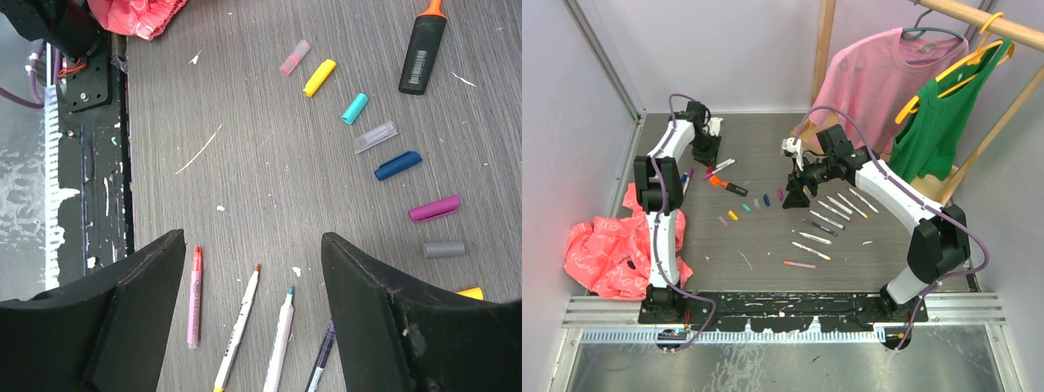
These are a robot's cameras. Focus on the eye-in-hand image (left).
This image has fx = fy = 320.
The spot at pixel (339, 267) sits 12 cm from the camera.
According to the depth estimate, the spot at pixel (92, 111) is 43 cm from the camera.
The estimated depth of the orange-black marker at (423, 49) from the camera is 30 cm.
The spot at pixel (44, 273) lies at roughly 41 cm from the camera.
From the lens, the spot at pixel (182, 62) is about 40 cm away.
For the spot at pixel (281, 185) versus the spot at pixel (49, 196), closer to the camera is the spot at pixel (281, 185).
